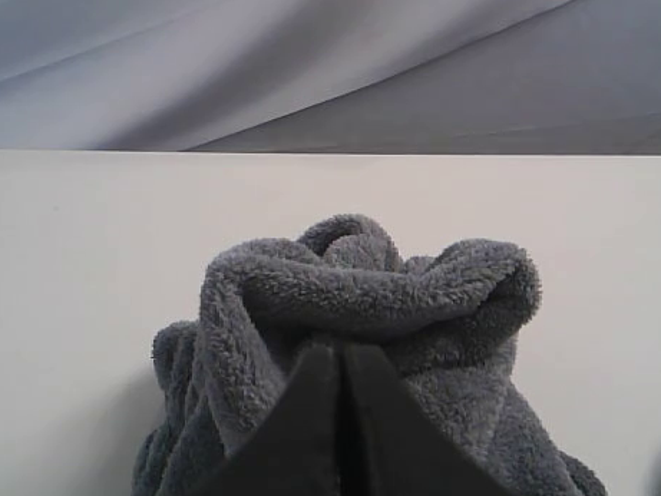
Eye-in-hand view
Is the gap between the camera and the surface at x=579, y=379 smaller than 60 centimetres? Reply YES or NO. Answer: YES
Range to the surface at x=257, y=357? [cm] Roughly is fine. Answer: 24
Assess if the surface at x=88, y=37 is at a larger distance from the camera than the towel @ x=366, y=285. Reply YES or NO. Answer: YES
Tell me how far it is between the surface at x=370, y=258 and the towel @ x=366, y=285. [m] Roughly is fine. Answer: 0.06
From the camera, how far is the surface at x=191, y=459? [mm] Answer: 263
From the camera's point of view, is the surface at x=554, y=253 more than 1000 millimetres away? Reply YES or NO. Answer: NO
